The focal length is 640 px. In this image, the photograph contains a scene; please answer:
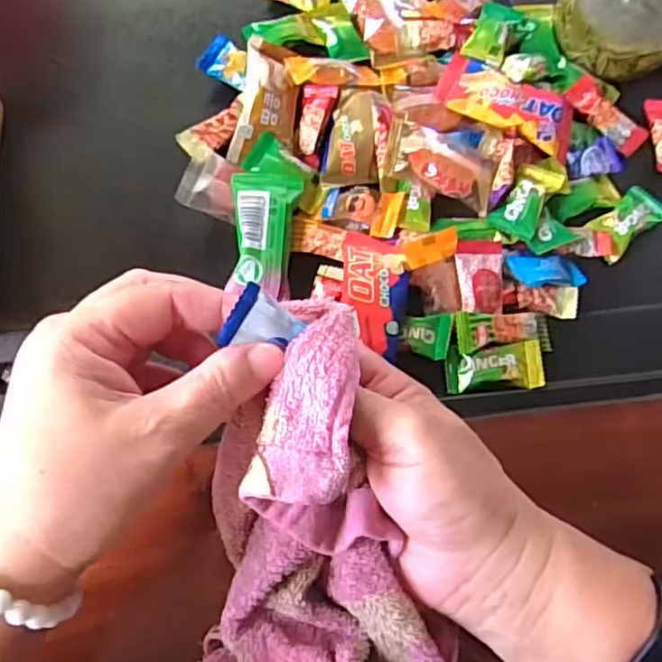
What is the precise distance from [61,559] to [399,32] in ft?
1.219

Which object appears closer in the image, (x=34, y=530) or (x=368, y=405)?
(x=34, y=530)

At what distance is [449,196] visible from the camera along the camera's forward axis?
0.381 m

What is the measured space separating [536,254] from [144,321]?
0.769ft

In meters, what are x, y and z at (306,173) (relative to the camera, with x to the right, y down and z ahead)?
(-0.015, -0.092, 0.384)

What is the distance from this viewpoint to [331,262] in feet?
1.220

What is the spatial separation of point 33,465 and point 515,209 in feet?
0.949

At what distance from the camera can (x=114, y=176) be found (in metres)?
0.391

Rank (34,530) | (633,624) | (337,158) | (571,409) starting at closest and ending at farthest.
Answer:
(34,530), (633,624), (571,409), (337,158)

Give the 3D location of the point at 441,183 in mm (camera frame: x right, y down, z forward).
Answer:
(63, -85, 379)

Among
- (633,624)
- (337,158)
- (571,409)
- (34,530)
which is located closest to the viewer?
(34,530)

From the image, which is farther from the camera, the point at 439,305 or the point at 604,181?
the point at 604,181

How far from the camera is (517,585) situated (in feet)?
0.796

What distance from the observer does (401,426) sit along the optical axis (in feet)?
0.787

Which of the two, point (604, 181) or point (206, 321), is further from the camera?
point (604, 181)

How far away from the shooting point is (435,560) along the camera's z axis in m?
0.248

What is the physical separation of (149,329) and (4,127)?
0.240 metres

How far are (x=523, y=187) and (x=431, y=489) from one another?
216mm

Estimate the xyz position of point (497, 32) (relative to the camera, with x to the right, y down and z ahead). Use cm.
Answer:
(10.5, -18.9, 42.5)

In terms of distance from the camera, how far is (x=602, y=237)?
38.7cm

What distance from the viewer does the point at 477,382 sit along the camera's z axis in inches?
13.54

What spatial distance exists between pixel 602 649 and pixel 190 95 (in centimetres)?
37.4

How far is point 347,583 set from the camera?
245mm
